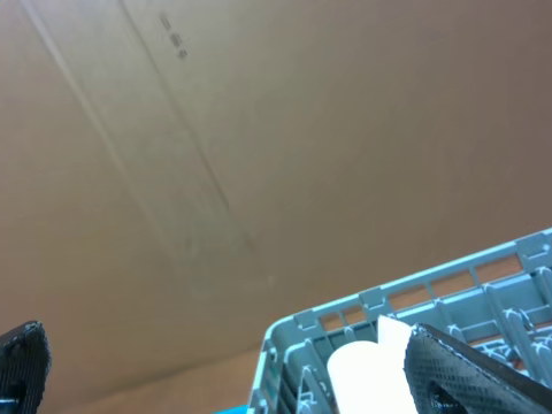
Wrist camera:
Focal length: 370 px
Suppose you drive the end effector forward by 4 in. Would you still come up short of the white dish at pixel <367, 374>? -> Yes
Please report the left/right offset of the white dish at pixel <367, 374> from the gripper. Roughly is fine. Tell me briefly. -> Approximately 5 in right.
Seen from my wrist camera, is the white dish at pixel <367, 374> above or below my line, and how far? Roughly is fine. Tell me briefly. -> You need 8 in down.
